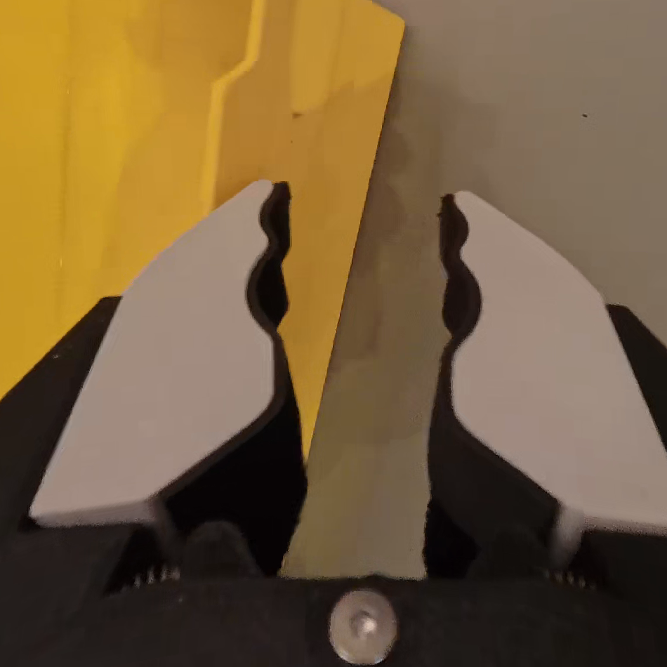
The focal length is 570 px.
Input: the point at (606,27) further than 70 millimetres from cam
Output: yes
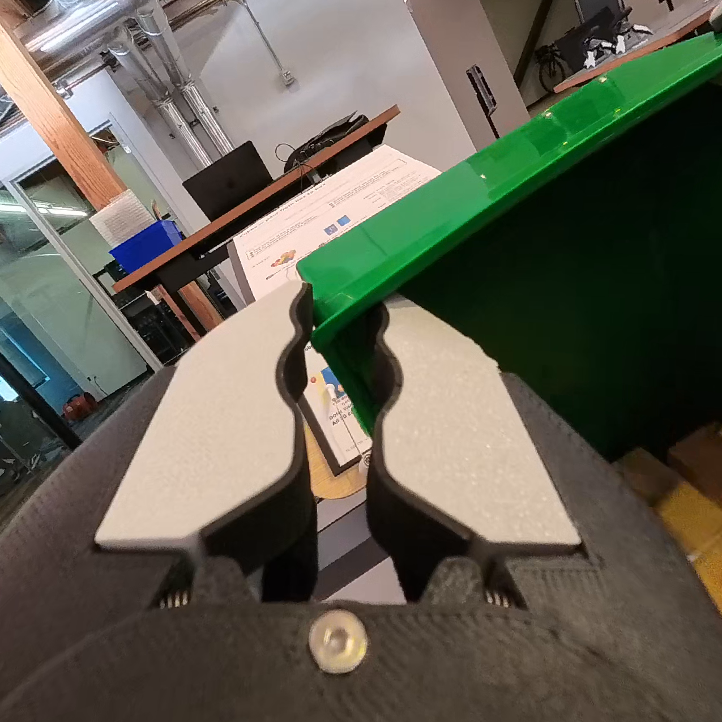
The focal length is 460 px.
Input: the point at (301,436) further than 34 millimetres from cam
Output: yes
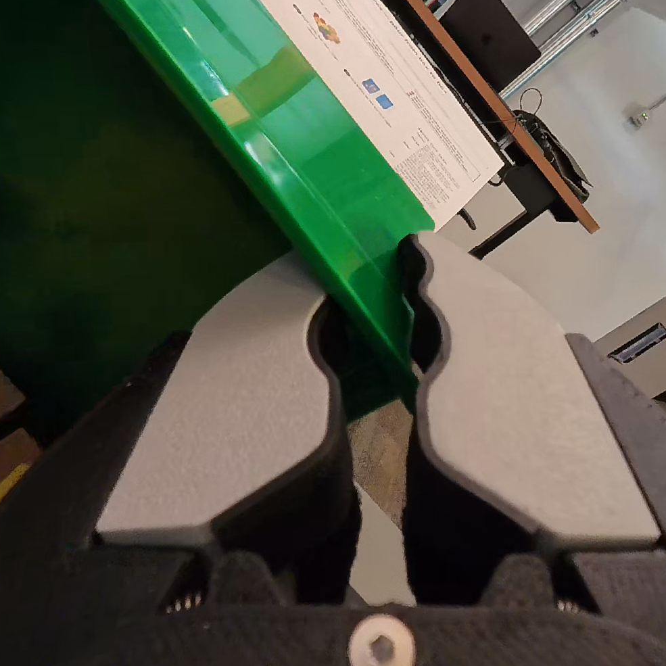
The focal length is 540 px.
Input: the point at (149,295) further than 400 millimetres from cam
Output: no
